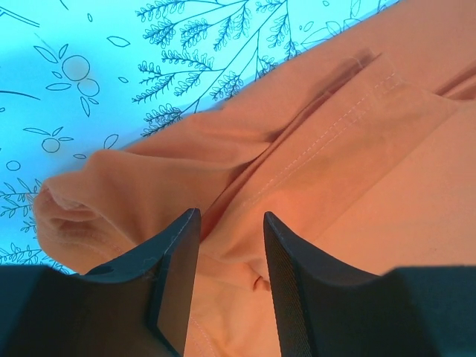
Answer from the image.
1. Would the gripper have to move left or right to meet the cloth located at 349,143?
Right.
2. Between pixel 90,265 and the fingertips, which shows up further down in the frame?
Pixel 90,265.
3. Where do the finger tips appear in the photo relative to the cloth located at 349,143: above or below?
Below.
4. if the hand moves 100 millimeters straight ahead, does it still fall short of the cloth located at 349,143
Nope.
